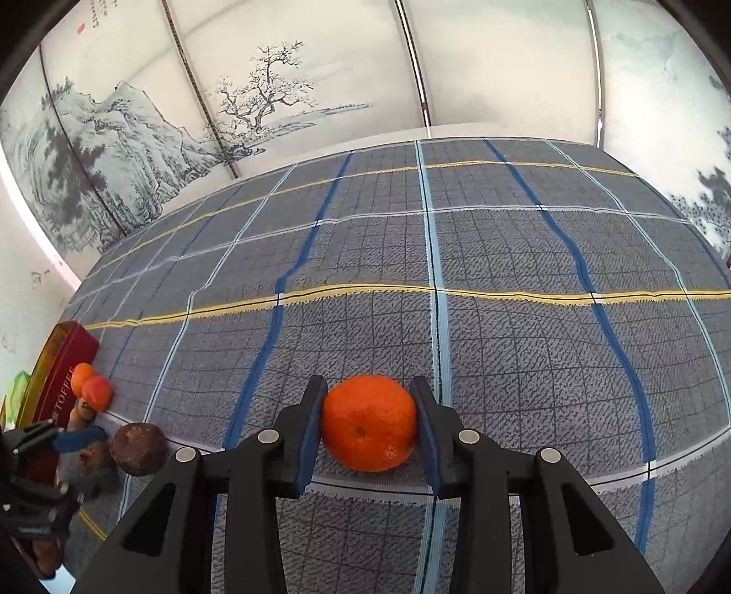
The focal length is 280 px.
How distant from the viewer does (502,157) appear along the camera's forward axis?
28.5 centimetres

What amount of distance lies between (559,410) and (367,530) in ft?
0.33

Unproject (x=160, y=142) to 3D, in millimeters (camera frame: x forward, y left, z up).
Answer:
(498, 550, 445)

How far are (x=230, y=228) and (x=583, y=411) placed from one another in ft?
1.25

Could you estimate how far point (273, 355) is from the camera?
163 millimetres

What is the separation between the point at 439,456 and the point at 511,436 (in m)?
0.05

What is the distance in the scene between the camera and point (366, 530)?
9.0cm

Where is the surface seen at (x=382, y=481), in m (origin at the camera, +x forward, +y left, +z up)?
(0.104, -0.007, -0.074)

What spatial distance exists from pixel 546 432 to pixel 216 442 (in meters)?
0.17

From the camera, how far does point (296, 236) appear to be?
252 millimetres

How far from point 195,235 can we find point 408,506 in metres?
0.41

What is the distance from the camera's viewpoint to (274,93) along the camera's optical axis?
1.529 feet

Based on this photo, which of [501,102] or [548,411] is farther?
[501,102]

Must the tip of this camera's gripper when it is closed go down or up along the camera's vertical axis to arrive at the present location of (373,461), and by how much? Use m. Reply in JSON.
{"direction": "down", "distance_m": 0.020}

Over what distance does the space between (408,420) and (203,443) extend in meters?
0.12

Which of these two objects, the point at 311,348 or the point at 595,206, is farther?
the point at 595,206

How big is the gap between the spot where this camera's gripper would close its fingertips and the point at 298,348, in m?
0.06

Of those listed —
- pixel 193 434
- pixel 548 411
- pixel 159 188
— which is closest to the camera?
pixel 548 411

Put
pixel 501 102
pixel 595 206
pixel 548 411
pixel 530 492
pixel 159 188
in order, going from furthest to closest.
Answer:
1. pixel 159 188
2. pixel 501 102
3. pixel 595 206
4. pixel 548 411
5. pixel 530 492

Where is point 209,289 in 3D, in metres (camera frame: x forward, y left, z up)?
(0.234, 0.147, 0.019)

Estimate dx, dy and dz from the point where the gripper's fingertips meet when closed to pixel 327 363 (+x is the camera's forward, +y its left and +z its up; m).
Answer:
(0.022, 0.022, 0.007)

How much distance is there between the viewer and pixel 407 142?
37.8 centimetres

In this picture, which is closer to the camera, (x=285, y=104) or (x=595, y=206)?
(x=595, y=206)

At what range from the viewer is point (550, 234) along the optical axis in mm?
177

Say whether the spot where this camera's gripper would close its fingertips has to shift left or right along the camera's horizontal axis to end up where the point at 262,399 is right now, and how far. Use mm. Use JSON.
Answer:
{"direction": "left", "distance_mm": 60}

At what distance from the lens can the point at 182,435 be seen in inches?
5.42

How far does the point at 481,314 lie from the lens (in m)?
0.15
